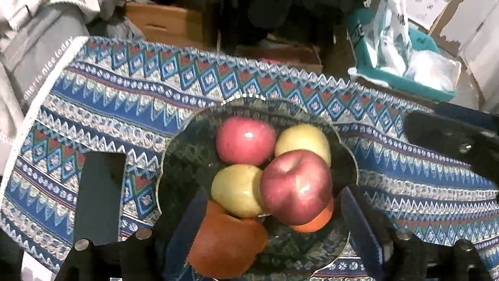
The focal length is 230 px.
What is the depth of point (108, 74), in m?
0.314
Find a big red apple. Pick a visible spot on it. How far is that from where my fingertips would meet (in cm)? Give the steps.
Where the fingertips would meet: at (272, 186), depth: about 13.1 cm
Big red apple: at (296, 183), depth: about 19.5 cm
Forward = object depth - fingertip depth = 19.5 - 13.1 = 6.4 cm
Right of the fingertips: about 2.1 cm
Down from the fingertips: about 1.5 cm
Straight-line distance = sqrt(forward^2 + right^2 + down^2) = sqrt(6.4^2 + 2.1^2 + 1.5^2) = 6.9 cm
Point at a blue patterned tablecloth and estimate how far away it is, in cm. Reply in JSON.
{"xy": [122, 97], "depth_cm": 31.1}
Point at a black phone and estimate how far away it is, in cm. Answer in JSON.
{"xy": [100, 196], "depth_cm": 23.5}
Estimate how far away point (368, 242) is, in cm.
7.5
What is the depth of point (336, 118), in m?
0.368
